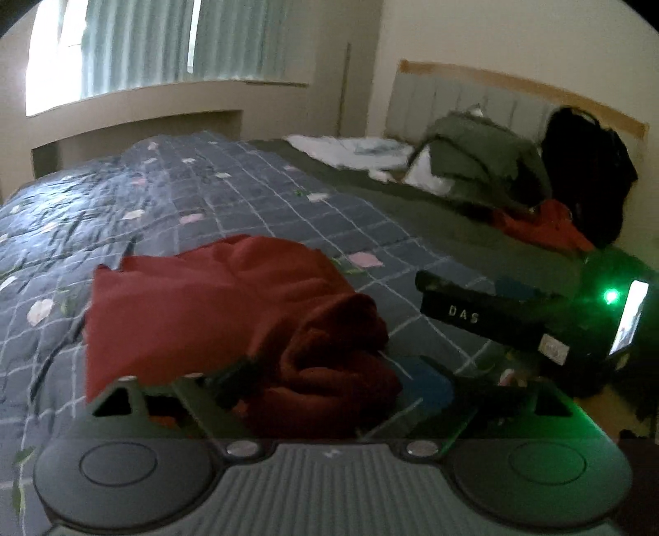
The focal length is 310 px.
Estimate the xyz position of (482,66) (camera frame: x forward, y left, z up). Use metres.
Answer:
(1.193, -0.806, 1.191)

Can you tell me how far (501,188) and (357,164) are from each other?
0.504 metres

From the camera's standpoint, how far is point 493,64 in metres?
1.135

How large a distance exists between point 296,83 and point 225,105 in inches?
20.68

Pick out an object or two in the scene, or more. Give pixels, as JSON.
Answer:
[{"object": "dark red garment", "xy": [231, 313]}]

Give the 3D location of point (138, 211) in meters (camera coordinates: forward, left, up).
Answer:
(0.488, 0.374, 0.143)

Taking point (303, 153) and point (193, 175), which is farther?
point (303, 153)

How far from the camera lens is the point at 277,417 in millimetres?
143

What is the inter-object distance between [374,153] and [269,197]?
30.09 inches

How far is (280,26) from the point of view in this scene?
5.610 ft

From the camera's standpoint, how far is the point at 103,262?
0.344 meters

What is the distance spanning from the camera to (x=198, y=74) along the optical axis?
5.360 feet

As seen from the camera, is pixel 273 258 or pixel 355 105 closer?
pixel 273 258

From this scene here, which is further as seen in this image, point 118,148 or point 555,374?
point 118,148

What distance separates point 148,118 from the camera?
4.783ft

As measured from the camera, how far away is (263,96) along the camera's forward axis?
1.646m

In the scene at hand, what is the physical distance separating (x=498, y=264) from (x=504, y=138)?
17.19 inches

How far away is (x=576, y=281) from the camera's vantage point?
1.619 feet
